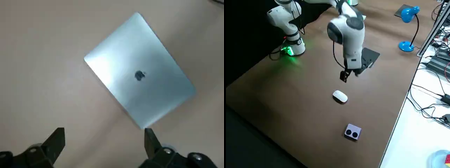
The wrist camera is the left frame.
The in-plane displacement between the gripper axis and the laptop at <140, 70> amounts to 0.089 m right and 0.065 m up.
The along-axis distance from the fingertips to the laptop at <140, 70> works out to 0.278 m.
